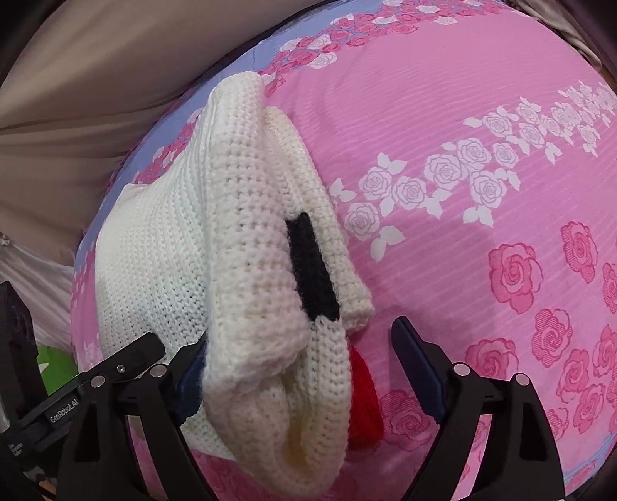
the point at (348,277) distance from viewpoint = 0.115 m
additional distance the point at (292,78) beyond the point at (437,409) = 0.158 m
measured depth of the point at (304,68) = 0.216 m
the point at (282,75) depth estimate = 0.230 m
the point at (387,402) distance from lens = 0.108 m
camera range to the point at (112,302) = 0.126 m
